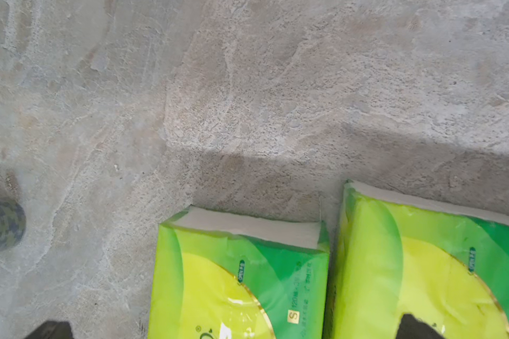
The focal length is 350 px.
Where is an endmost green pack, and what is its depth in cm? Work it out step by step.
Pixel: (241, 270)
Endpoints: (149, 319), (320, 336)
Size in pixels = sqrt((320 - 149)^2 + (336 - 319)^2) = 172 px
True size: about 9.1 cm
Depth = focal length * true size / size in pixels = 350 * 9.1 / 172 = 18.5 cm
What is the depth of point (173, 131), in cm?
26.1
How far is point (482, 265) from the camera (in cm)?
16.5
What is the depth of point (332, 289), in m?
0.207
